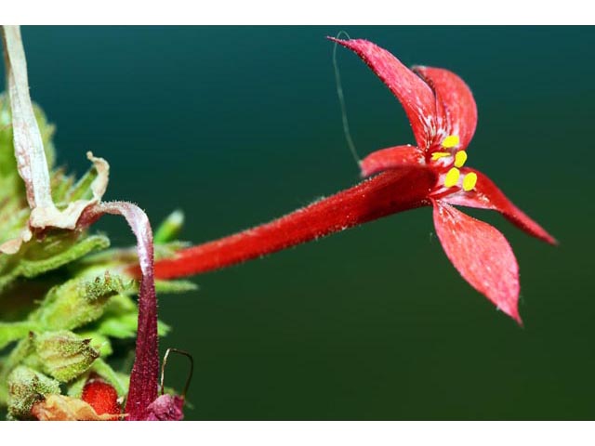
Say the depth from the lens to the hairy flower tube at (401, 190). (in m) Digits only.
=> 0.082
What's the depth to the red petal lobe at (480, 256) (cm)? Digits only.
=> 7.6
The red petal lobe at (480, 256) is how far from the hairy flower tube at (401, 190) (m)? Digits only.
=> 0.009
